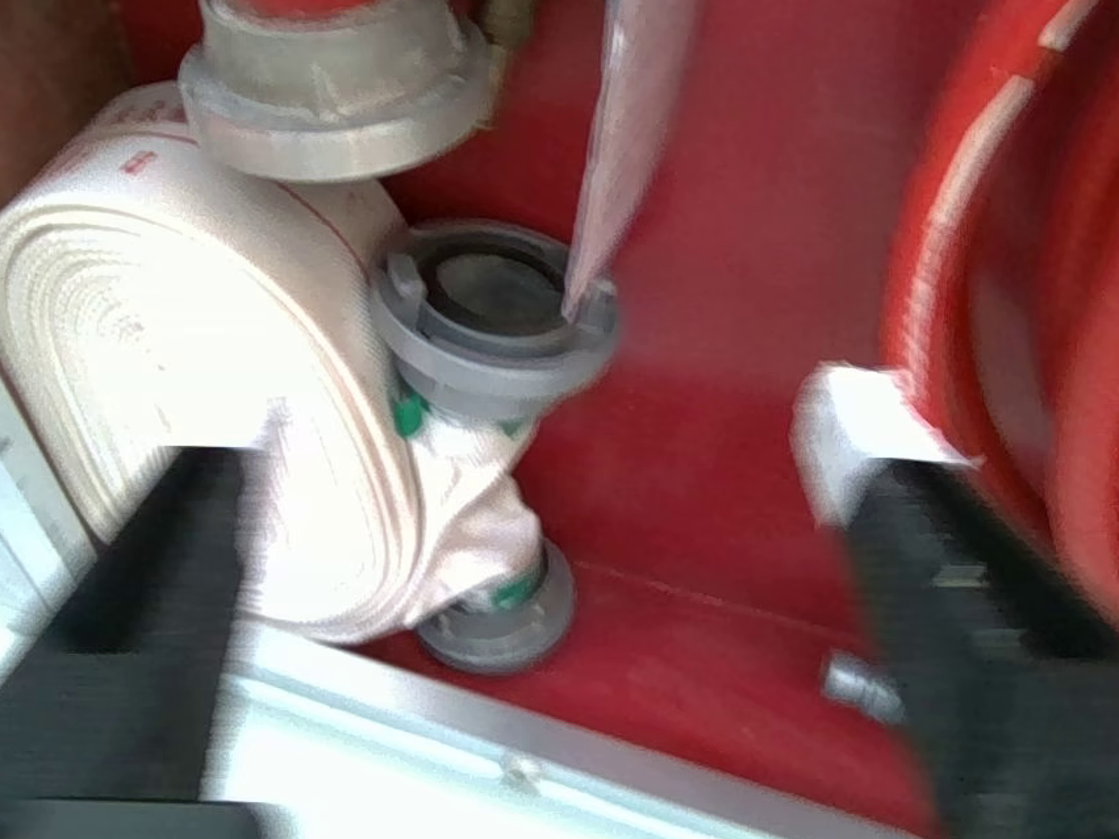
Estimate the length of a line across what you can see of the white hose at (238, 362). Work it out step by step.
Physical size ≈ 28.3 cm
Edges: (97, 120), (394, 629)
Size in the image = sqrt((394 - 97)^2 + (629 - 120)^2) = 589 px
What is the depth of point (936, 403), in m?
0.265
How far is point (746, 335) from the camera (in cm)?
41.0
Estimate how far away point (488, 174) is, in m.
0.388
